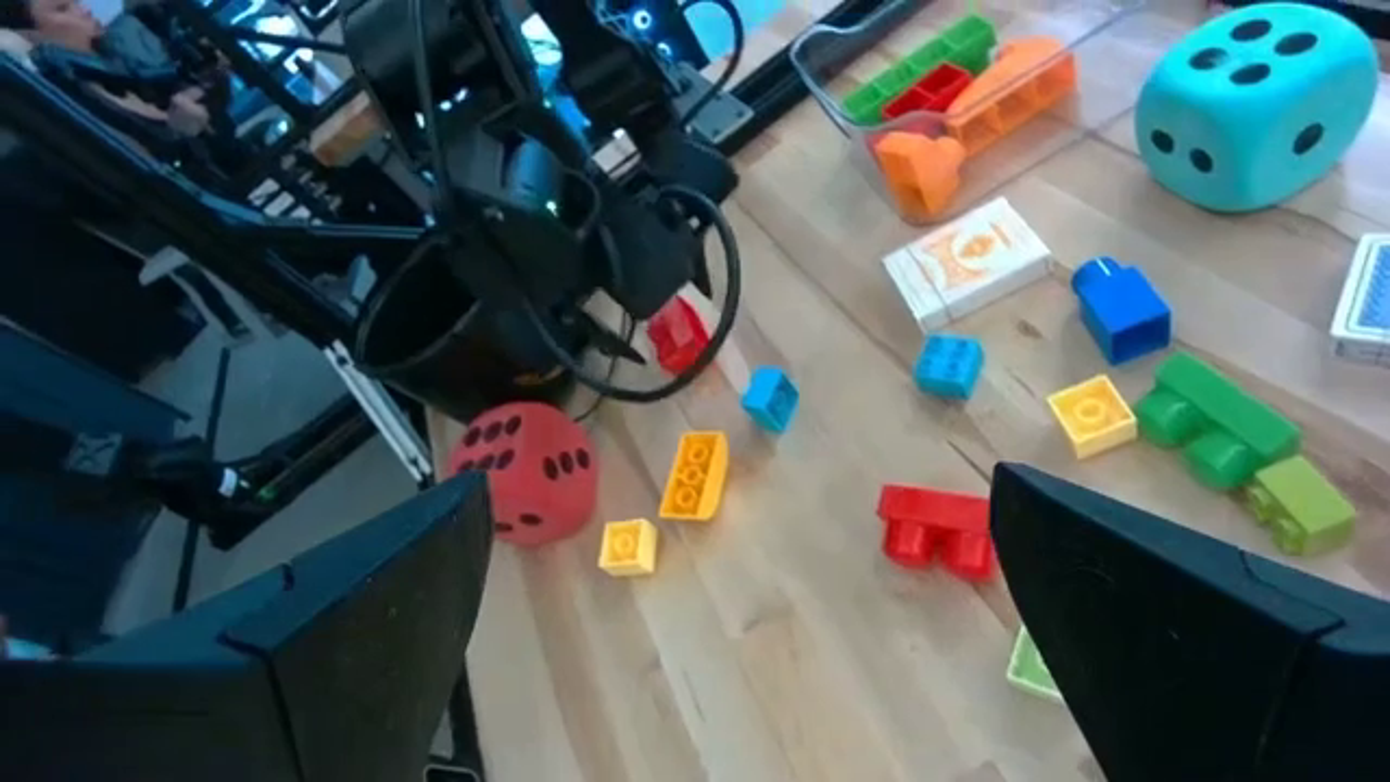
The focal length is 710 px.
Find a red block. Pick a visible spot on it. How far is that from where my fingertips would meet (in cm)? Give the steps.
Where the fingertips would meet: pixel (760, 506), depth: about 10.9 cm
Red block: pixel (678, 335), depth: about 55.7 cm
Forward = object depth - fingertip depth = 55.7 - 10.9 = 44.8 cm
Right of the fingertips: about -2.0 cm
Down from the fingertips: about -5.8 cm
Distance = sqrt(forward^2 + right^2 + down^2) = sqrt(44.8^2 + (-2.0)^2 + (-5.8)^2) = 45.2 cm
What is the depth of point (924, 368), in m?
0.438
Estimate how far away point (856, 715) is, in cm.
36.7
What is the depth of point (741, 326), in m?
0.567
